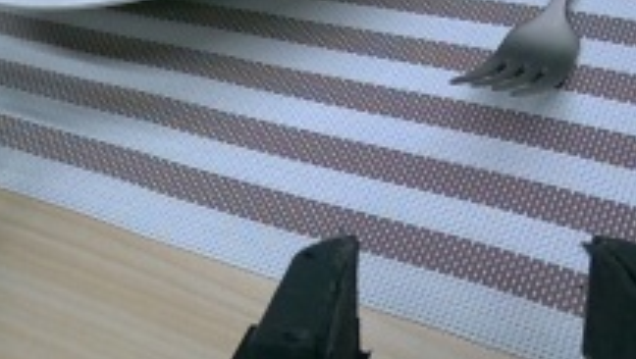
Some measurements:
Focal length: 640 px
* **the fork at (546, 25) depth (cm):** 19.7
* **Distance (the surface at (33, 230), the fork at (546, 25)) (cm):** 16.9
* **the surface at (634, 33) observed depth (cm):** 18.8
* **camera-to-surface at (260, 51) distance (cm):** 22.9
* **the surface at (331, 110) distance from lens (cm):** 20.3
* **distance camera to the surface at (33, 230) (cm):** 20.8
